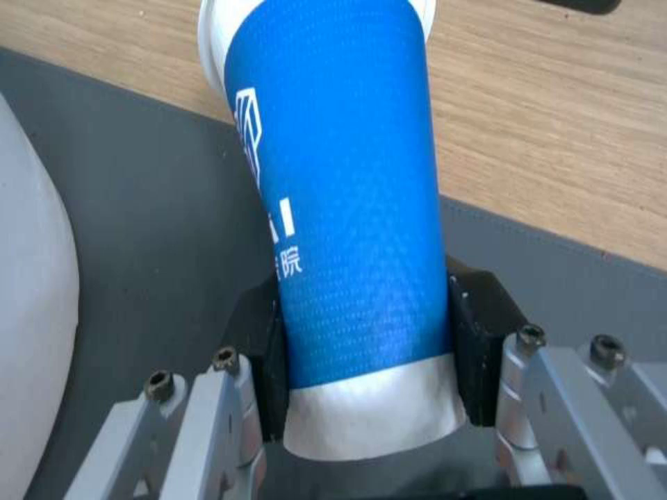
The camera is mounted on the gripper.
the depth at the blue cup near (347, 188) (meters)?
0.091 meters, roughly.
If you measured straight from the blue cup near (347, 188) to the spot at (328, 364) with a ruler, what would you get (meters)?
They're about 0.037 meters apart.
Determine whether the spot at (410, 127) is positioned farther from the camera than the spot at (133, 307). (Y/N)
N
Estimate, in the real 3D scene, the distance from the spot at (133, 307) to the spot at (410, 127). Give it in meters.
Approximately 0.131 meters.
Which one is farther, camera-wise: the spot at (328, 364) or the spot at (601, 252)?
The more distant is the spot at (601, 252).
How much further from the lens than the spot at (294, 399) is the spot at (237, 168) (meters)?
My estimate is 0.072 meters.
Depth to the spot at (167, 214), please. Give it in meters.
I'd estimate 0.160 meters.
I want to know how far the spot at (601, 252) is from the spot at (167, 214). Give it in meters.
approx 0.211 meters
